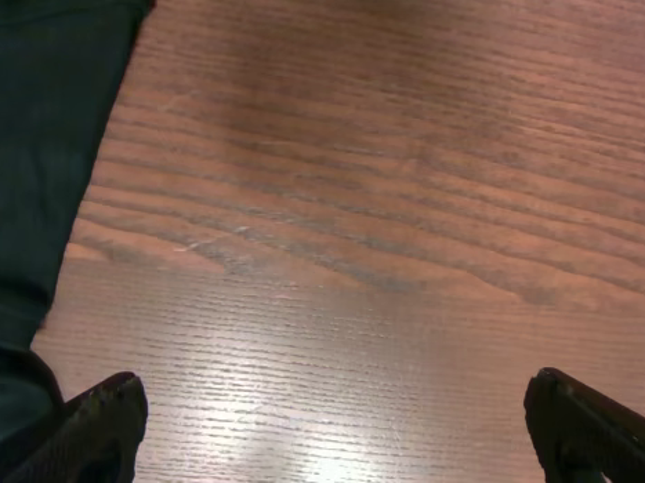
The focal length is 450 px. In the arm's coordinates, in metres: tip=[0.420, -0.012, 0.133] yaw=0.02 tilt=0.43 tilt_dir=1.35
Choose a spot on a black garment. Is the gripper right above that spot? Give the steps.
Black garment: pixel (10, 53)
Going straight down, the gripper lands at: (306, 287)
Gap right in the picture ≈ -0.141 m
Gap up in the picture ≈ 0.114 m
Picture right, in the arm's axes = (cos(yaw), sin(yaw)) = (cos(0.02), sin(0.02)) = (1.000, 0.020)
Picture up, in the arm's axes = (-sin(yaw), cos(yaw)) = (-0.020, 1.000)
Move = gap right × picture right + gap up × picture up = -0.141 × (1.000, 0.020) + 0.114 × (-0.020, 1.000) = (-0.143, 0.111) m
Target = tip + move = (0.420, -0.012) + (-0.143, 0.111) = (0.277, 0.099) m
Length of the move = √((-0.143)² + 0.111²) = 0.181 m
Lined up (within 0.02 m)? 0.181 ≥ 0.02, so no
